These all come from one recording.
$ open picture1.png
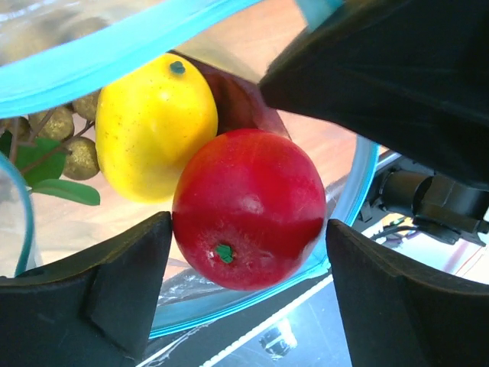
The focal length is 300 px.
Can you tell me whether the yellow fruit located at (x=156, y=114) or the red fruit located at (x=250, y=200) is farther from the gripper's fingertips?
the yellow fruit
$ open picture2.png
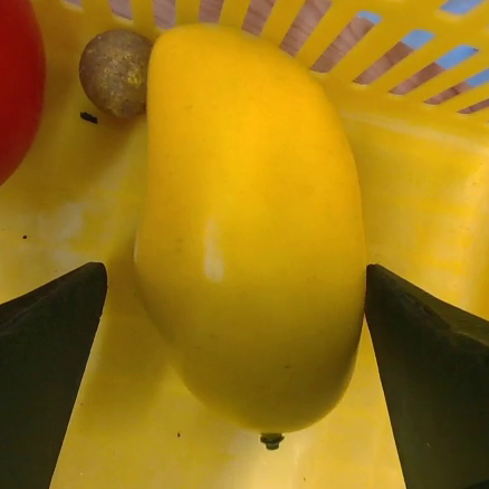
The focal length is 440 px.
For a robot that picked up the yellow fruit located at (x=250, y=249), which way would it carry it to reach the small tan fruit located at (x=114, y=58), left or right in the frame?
left
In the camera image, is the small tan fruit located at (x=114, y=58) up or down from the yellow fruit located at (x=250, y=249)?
up
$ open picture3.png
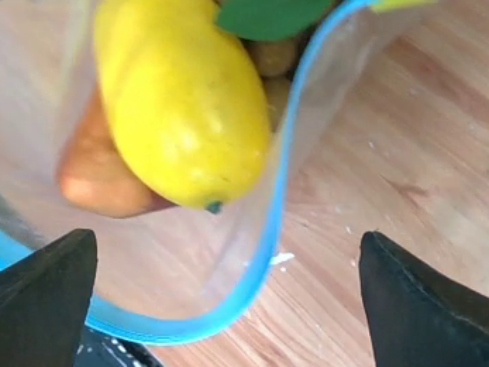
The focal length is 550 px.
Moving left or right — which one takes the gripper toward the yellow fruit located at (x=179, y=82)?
left
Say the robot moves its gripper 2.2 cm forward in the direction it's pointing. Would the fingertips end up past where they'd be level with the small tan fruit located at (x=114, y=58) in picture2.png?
nope
